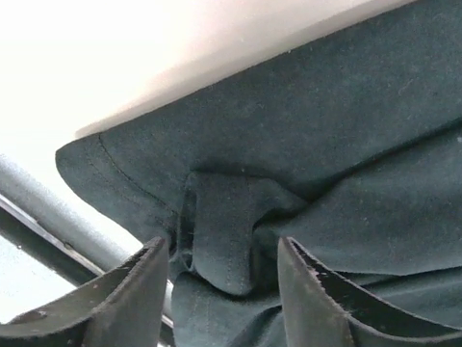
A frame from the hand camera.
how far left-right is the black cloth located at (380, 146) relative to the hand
Right 0.061 m.
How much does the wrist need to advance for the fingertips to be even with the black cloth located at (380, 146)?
0.025 m.
